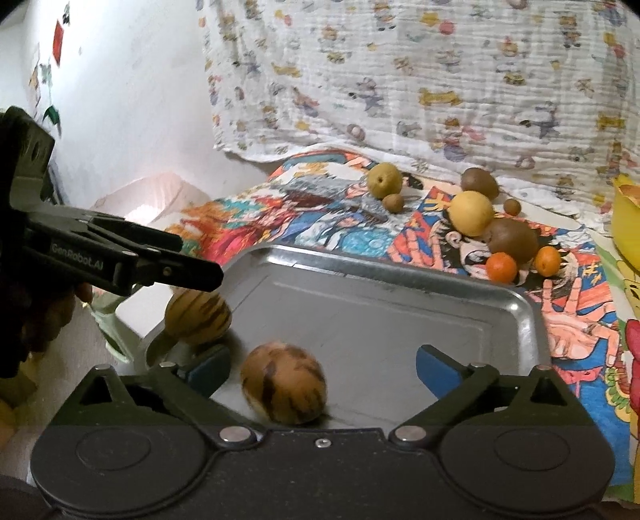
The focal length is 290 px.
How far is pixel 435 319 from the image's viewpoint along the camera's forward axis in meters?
0.238

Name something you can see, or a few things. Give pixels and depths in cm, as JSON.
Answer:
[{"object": "tray", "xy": [400, 320], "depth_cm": 24.2}]

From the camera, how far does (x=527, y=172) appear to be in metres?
0.399

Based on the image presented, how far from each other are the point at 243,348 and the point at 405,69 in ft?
1.584

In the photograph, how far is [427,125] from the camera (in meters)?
0.444

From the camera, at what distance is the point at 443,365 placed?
10.5 centimetres

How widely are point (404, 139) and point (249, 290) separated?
0.387 meters

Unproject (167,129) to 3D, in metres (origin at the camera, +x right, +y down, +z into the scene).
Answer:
(-0.527, -0.494, 0.824)

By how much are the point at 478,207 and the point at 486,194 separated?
5.17 inches

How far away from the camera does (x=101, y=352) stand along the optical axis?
103.1 centimetres

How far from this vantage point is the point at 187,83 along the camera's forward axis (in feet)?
2.184

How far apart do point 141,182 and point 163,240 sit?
38.76 inches

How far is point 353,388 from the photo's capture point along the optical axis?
19.5 cm

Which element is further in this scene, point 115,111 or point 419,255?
point 115,111

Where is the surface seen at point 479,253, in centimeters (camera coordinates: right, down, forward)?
(18.1, -2.6, 31.5)

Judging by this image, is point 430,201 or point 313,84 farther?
point 313,84

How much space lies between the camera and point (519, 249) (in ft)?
0.879

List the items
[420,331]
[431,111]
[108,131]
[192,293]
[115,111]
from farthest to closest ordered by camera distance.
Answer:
[108,131], [115,111], [431,111], [420,331], [192,293]
